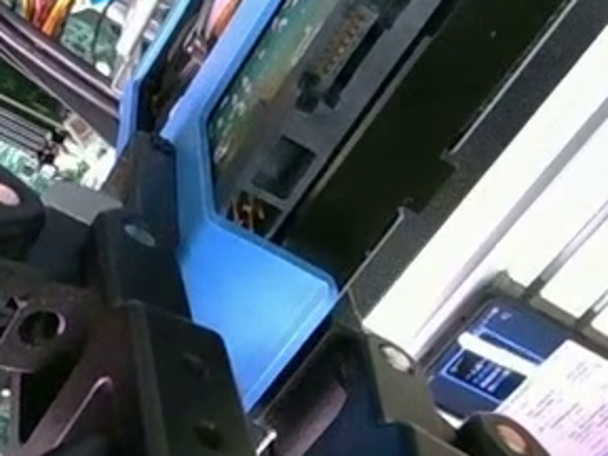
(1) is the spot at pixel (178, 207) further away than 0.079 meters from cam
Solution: yes
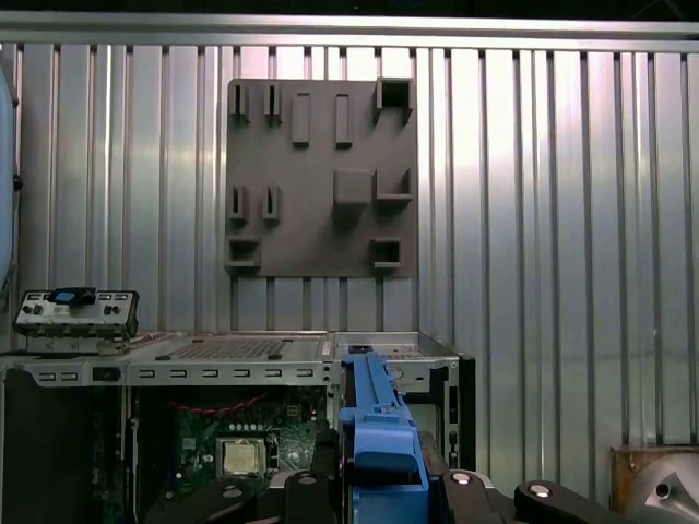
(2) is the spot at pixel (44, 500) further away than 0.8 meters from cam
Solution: no
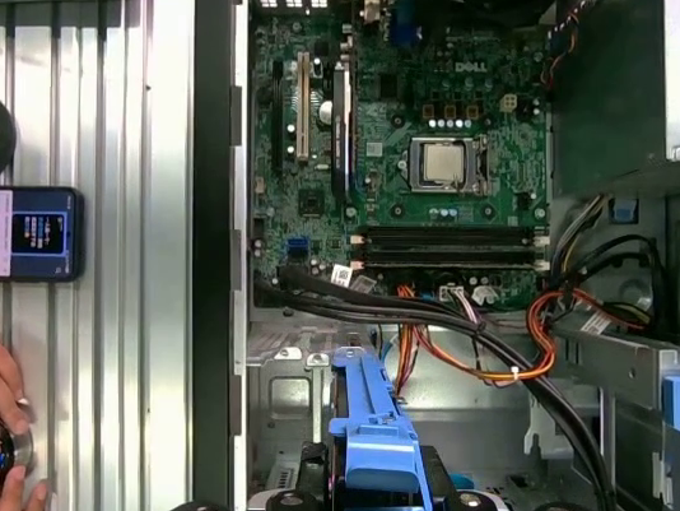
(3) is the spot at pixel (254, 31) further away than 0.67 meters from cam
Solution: no
